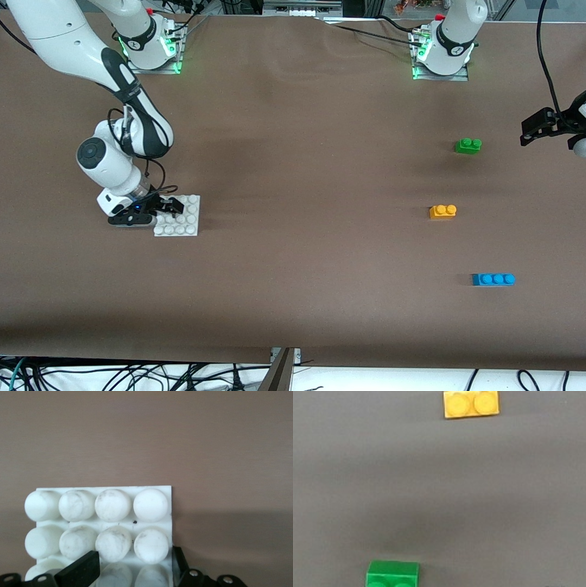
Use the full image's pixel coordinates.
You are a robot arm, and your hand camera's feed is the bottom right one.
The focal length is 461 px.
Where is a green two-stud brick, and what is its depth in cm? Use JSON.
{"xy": [394, 581], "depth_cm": 56.0}
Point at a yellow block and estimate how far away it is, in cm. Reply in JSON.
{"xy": [471, 403], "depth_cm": 52.9}
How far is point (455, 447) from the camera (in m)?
0.574
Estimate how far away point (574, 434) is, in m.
0.572
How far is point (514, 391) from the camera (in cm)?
56.4
